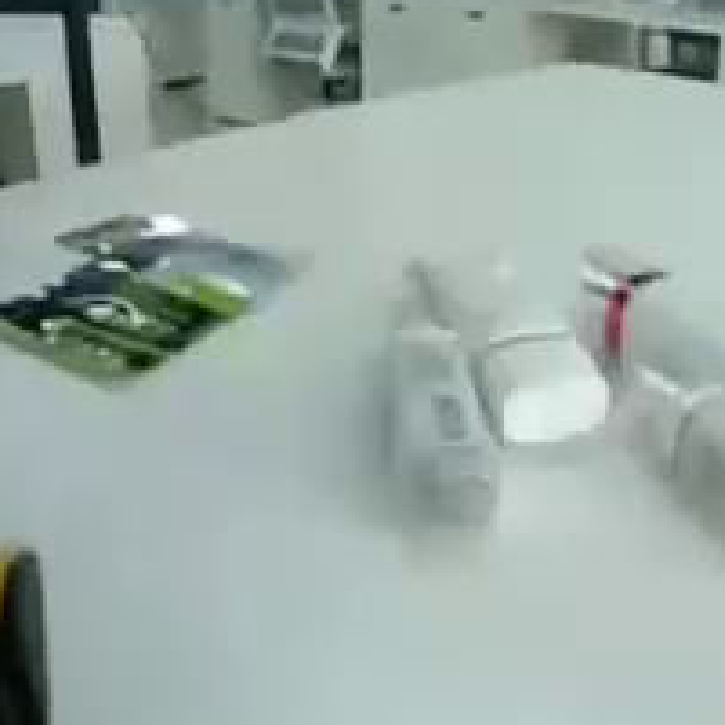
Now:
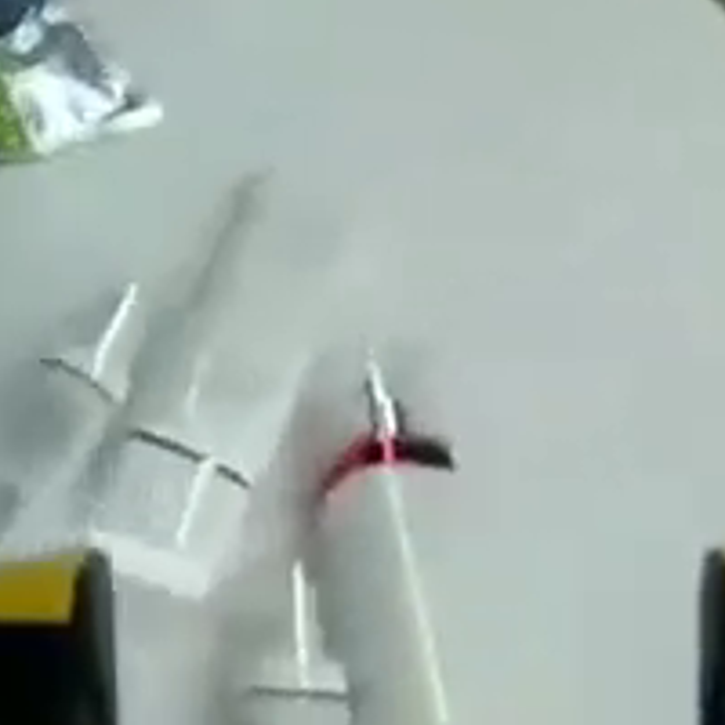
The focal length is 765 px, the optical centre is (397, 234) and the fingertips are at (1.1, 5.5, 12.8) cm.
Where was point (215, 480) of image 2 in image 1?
[561, 339]
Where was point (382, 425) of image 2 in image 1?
[618, 280]
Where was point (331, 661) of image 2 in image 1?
[708, 383]
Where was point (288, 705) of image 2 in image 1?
[709, 411]
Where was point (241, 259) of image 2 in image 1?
[449, 285]
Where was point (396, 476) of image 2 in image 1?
[647, 292]
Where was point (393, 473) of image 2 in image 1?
[643, 292]
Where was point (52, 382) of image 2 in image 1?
[411, 348]
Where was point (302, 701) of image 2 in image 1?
[715, 405]
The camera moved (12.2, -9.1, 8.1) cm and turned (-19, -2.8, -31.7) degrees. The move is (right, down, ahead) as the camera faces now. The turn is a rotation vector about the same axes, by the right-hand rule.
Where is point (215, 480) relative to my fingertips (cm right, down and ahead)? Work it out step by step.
In image 1: (561, 339)
Lens distortion: large, but it mostly cancels out here
With the camera's turn undone = (561, 339) rotated by (19, 2.8, 31.7) degrees = (586, 177)
Shift in x = 586 − 215 = 371 px
Pixels from centre = 586 − 397 = 189 px
Depth = (focal length × move right − pixels from centre × move ahead) ÷ shift = (765 × 12.2 − 189 × 8.1) ÷ 371 = (9333 − 1530.9) ÷ 371 = 7802.1 ÷ 371 = 21.0 cm
Right of the camera ≈ -5.3 cm
Down from the camera ≈ 7.2 cm
From the fingertips = (right, down, depth) − fingertips = (-5.3, 7.2, 21.0) − (1.1, 5.5, 12.8) = (-6.4, 1.7, 8.2) cm
Is that point where the fingertips would close? no
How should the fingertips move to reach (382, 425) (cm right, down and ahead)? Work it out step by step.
In image 1: (618, 280)
Lens distortion: small
With the camera's turn undone = (618, 280) rotated by (19, 2.8, 31.7) degrees = (670, 158)
Shift in x = 670 − 382 = 288 px
Pixels from centre = 670 − 397 = 273 px
Depth = (focal length × move right − pixels from centre × move ahead) ÷ shift = (765 × 12.2 − 273 × 8.1) ÷ 288 = (9333 − 2211.3) ÷ 288 = 7121.7 ÷ 288 = 24.7 cm
Right of the camera = (x − centre x) × depth ÷ focal length = (382 − 397) × 24.7 ÷ 765 = -0.5 cm
Down from the camera = (y − centre y) × depth ÷ focal length = (425 − 234) × 24.7 ÷ 765 = 6.2 cm
From the fingertips = (right, down, depth) − fingertips = (-0.5, 6.2, 24.7) − (1.1, 5.5, 12.8) = (-1.6, 0.7, 11.9) cm
Is that point where the fingertips would close? no
